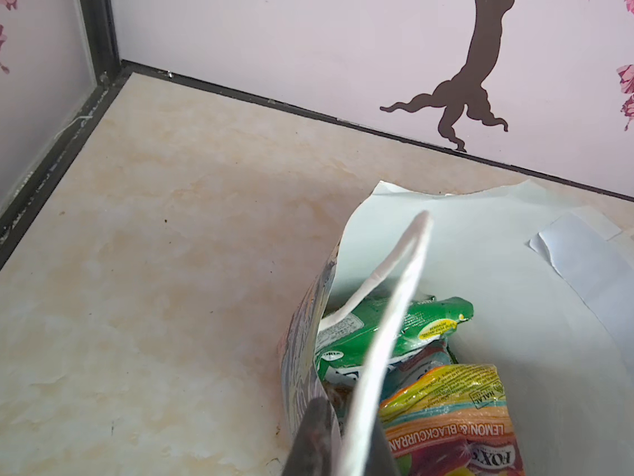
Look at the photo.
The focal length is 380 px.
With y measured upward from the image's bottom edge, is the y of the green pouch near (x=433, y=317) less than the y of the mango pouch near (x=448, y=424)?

no

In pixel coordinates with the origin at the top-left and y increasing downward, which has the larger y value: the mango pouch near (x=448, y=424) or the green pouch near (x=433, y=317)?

the mango pouch

